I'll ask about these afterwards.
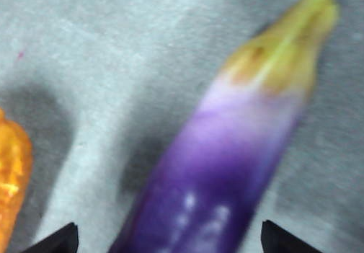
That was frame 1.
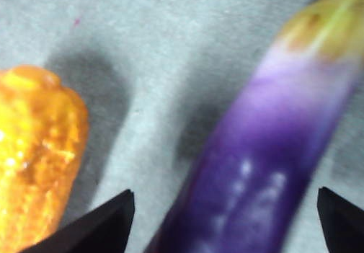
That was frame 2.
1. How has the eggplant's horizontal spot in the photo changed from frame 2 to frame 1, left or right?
Left
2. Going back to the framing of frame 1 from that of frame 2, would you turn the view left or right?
Right
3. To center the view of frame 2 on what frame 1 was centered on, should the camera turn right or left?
Right
